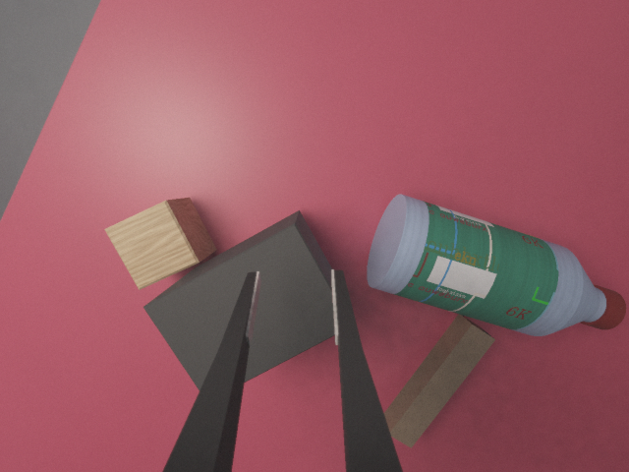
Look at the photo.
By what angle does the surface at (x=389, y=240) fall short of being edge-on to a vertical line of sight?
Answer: About 0°
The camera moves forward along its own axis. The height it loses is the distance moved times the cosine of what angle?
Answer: About 9°
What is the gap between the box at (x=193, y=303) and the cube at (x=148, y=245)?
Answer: About 0.4 cm
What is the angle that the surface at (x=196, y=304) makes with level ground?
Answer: About 0°
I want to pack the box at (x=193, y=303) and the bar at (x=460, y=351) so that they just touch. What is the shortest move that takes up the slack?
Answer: About 10.0 cm
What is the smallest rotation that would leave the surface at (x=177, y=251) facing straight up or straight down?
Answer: About 0°
